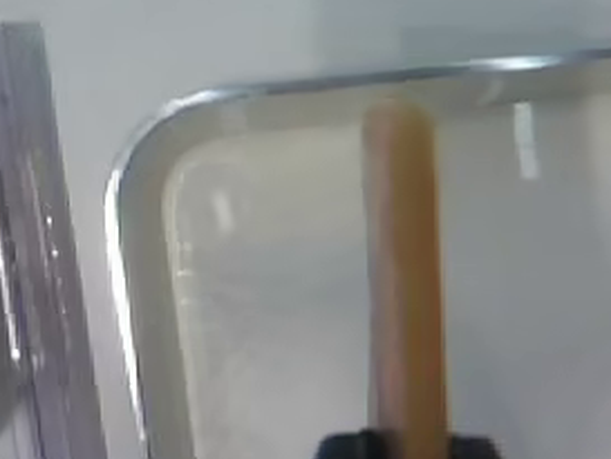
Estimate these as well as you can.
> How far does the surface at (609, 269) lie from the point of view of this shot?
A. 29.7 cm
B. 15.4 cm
A
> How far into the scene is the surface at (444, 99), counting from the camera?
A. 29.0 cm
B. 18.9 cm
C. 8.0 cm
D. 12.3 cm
A
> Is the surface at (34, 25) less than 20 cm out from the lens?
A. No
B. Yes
A
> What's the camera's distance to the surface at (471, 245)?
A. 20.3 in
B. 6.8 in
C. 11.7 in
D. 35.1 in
C
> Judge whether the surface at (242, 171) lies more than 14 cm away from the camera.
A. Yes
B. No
A
